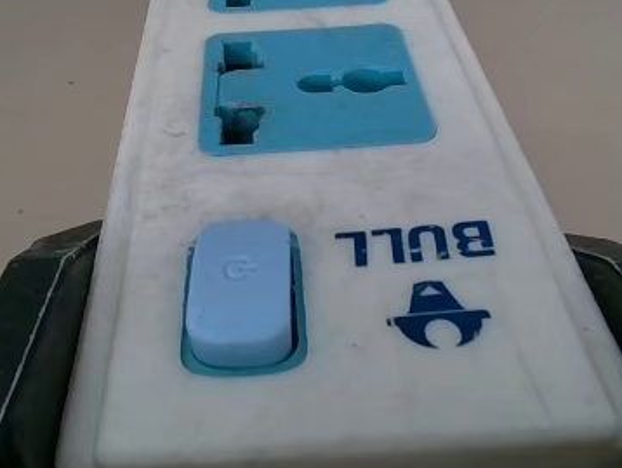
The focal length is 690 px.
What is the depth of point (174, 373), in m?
0.066
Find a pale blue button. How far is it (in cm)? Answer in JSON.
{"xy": [242, 296], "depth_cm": 6.8}
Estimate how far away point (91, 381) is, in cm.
6.6
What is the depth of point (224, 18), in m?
0.121
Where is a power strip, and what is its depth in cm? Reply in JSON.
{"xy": [346, 336], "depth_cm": 6.9}
